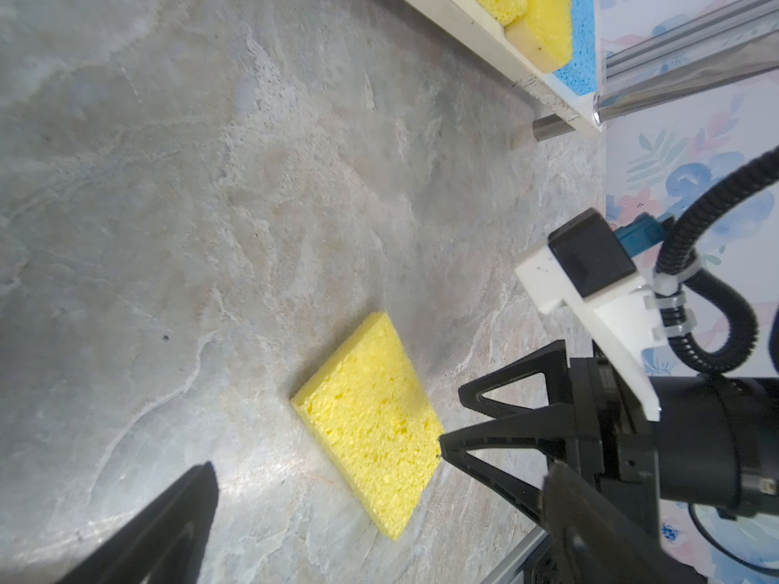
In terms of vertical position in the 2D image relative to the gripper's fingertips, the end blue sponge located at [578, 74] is further up.
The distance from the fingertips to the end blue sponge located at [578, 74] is 342 mm.
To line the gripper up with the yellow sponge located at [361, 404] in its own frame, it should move 9 mm left and 66 mm down.
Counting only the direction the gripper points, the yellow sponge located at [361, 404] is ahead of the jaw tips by 95 mm.
